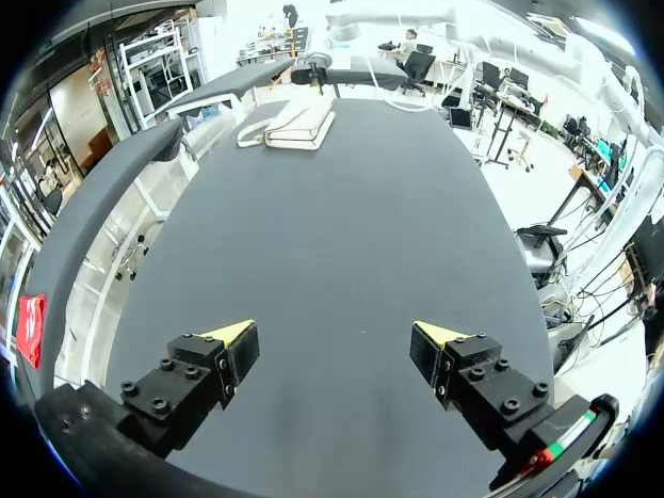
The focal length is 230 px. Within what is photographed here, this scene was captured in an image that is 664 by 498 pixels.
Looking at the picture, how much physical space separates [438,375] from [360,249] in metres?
0.253

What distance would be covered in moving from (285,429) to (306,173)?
16.91 inches

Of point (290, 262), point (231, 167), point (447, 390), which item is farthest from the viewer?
point (231, 167)

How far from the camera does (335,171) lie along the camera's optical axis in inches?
17.13

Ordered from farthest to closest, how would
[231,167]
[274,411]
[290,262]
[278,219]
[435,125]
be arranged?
[435,125] → [231,167] → [278,219] → [290,262] → [274,411]

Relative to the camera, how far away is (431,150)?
0.491 meters

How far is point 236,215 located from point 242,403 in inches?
11.81

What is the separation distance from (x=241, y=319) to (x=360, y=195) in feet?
0.917

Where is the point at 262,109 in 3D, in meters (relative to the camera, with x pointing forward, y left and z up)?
(0.708, 0.263, 0.528)

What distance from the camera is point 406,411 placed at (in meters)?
0.194

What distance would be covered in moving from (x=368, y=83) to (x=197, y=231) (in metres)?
1.468

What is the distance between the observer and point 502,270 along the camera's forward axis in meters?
0.290

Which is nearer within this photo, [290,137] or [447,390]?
[447,390]

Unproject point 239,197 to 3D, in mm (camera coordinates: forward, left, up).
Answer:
(400, 178, 98)

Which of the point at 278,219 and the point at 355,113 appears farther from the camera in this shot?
the point at 355,113

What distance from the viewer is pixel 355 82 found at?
1215 millimetres

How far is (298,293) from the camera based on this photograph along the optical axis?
0.285 meters

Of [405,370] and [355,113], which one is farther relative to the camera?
[355,113]

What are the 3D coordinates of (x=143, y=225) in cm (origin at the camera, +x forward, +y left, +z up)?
(143.8, 163.2, 19.9)

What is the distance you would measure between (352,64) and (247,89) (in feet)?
2.770

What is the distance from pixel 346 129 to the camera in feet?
1.814

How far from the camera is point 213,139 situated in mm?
2073

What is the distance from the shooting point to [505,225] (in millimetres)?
346
